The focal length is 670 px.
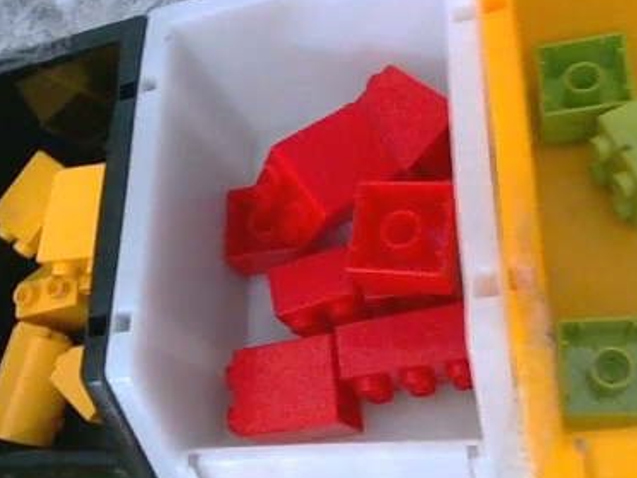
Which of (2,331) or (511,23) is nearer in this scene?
(511,23)

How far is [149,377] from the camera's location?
208 mm

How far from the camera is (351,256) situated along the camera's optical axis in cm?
21.4

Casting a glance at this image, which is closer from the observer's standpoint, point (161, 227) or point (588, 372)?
point (588, 372)

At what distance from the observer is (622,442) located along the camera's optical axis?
17.7 centimetres

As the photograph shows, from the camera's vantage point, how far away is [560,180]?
25.6 centimetres

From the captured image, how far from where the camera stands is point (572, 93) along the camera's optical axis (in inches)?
9.70

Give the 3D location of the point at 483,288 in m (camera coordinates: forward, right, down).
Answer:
(0.174, 0.043, 0.013)

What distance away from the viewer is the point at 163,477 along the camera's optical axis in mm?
219

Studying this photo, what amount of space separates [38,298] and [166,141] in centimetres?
10.1

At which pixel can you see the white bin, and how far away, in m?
(146, 364), 0.207 m

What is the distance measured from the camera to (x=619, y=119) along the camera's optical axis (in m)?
0.226

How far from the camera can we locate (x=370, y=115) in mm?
262

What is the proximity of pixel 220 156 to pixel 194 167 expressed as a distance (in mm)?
23

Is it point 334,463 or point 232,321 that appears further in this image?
point 232,321

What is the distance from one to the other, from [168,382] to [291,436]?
47mm

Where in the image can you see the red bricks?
(351,286)

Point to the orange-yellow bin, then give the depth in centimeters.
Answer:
(514, 227), 17.6 centimeters

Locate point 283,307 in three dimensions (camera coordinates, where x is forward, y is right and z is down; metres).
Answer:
(0.242, -0.013, 0.025)

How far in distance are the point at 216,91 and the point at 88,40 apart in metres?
0.052
